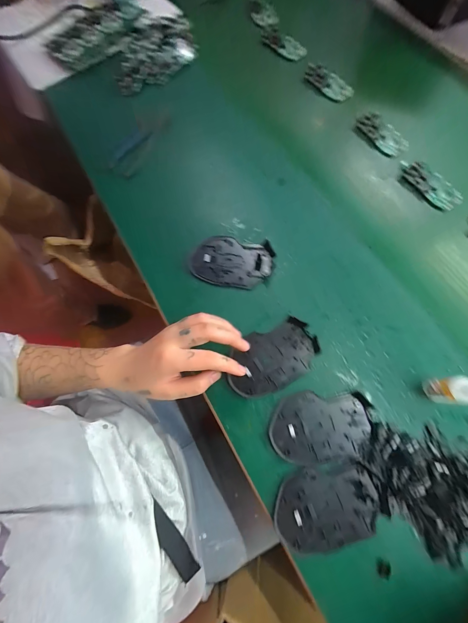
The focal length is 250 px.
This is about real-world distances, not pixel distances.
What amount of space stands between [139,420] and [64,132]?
0.742 metres

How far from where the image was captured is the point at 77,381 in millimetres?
309

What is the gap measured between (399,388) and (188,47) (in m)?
0.696

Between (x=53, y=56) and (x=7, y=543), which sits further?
(x=53, y=56)

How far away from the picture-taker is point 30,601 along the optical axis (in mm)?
156

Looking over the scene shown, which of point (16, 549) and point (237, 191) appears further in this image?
point (237, 191)

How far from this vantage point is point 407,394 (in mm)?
298

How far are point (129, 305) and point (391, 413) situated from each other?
1.009m

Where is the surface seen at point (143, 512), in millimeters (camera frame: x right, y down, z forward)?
(-101, 226, 282)

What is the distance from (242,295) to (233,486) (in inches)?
12.28

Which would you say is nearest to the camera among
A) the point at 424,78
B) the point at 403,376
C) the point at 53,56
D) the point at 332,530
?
the point at 332,530

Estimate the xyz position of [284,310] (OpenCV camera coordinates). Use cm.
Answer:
(6.6, -0.1, 32.9)

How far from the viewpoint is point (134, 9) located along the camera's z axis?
1.579 feet

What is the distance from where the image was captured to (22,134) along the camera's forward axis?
2.381ft

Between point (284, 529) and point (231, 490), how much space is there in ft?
0.541

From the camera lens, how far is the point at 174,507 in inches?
12.29

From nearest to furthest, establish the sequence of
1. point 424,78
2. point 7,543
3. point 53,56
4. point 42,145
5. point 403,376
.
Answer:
point 7,543 < point 403,376 < point 53,56 < point 424,78 < point 42,145

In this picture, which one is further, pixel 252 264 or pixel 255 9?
pixel 255 9

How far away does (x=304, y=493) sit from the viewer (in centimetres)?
26.6

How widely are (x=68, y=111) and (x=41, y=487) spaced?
0.736m

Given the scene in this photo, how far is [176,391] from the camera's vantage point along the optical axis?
26.6cm

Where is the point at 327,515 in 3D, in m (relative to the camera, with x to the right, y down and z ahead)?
(0.098, 0.212, 0.261)

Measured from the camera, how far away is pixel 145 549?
0.264 meters
